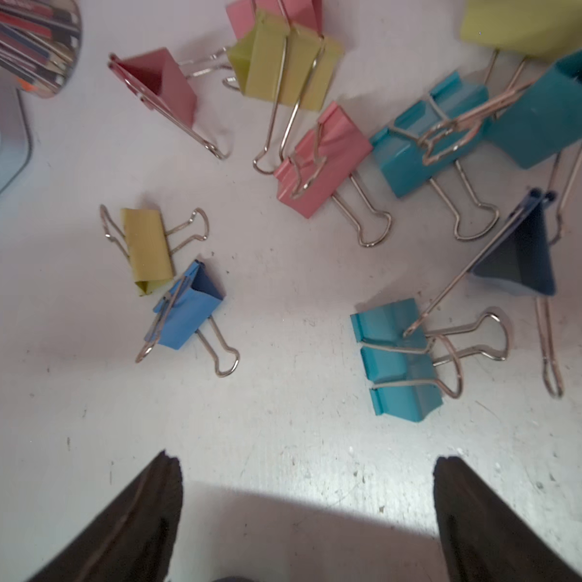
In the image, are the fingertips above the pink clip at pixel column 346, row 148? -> no
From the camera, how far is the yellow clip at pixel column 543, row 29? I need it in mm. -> 136 mm
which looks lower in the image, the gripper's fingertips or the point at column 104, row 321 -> the gripper's fingertips
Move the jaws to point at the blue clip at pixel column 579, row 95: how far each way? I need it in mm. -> right: 84 mm / up: 93 mm
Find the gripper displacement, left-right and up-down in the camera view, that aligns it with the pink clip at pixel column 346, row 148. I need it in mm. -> right: 15 mm / up: 74 mm
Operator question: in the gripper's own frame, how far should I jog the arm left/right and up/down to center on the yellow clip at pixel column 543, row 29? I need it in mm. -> right: 95 mm / up: 118 mm
